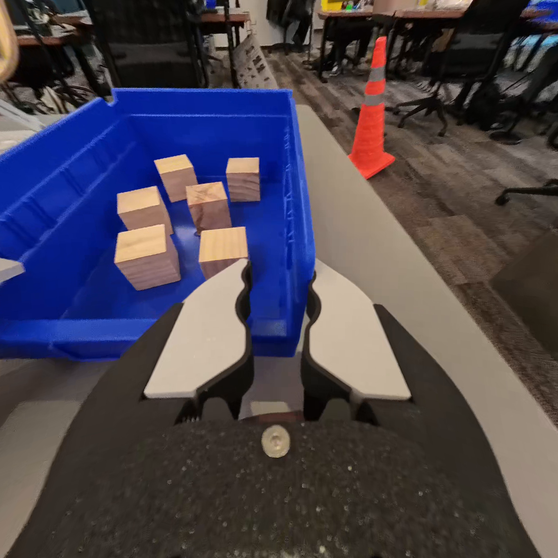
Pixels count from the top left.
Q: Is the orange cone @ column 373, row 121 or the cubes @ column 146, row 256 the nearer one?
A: cubes
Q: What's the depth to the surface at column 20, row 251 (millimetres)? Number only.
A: 170
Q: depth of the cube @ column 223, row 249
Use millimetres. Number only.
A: 193
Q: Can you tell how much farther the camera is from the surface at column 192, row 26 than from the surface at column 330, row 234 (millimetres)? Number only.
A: 1032
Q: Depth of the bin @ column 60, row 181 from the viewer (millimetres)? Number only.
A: 201
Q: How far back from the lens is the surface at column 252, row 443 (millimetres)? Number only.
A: 49
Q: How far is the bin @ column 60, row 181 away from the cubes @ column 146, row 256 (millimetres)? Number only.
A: 105
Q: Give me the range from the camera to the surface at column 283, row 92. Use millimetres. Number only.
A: 273
